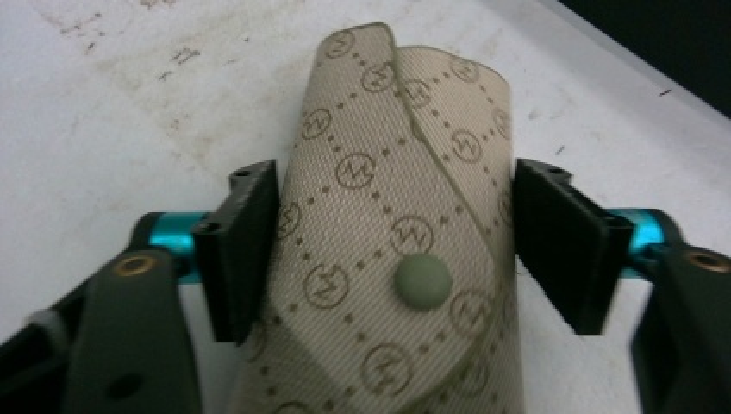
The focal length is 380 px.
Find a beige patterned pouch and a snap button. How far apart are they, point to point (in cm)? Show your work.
Beige patterned pouch: pixel (388, 259), depth ~ 7.5 cm
Snap button: pixel (423, 280), depth ~ 7.2 cm
Offset across the image ~ 0.7 cm
Depth offset = 7.5 - 7.2 = 0.3 cm
Total distance = sqrt(offset across the image**2 + depth offset**2) = sqrt(0.7**2 + 0.3**2) = 0.8 cm
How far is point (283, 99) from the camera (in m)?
0.122
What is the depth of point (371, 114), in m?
0.087
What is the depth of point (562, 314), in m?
0.079
